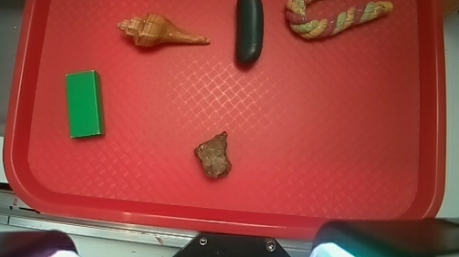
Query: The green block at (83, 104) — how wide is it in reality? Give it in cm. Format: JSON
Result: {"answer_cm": 3.5}
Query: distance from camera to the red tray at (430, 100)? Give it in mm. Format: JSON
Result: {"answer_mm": 285}
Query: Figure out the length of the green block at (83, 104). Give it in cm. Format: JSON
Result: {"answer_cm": 6.6}
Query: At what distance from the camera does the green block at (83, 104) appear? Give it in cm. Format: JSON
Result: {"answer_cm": 30.0}
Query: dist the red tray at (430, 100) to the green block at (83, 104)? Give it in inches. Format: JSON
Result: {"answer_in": 13.7}
